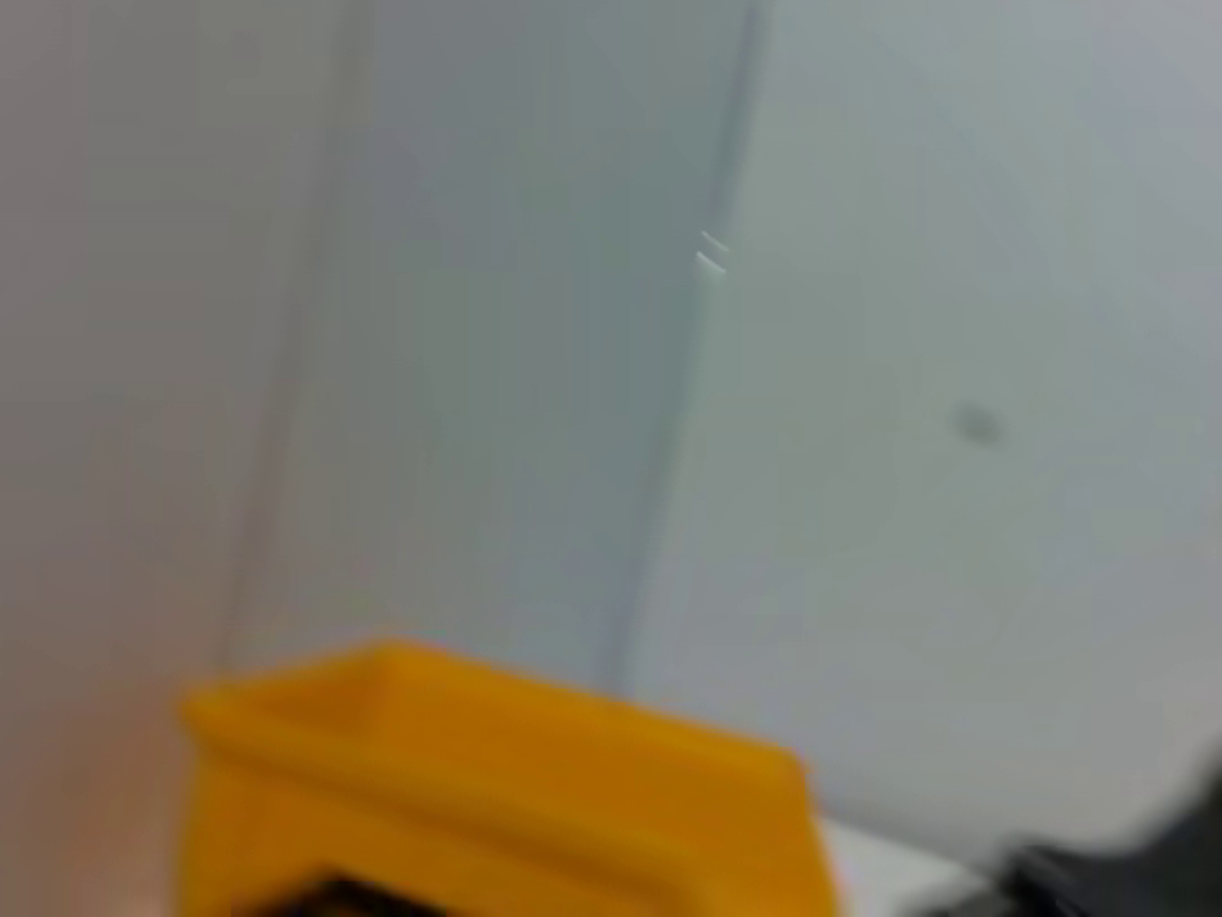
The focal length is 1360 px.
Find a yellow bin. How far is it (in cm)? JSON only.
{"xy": [507, 808], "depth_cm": 41.6}
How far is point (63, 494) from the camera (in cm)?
47.1
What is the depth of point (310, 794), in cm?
44.1
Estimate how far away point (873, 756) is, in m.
0.867
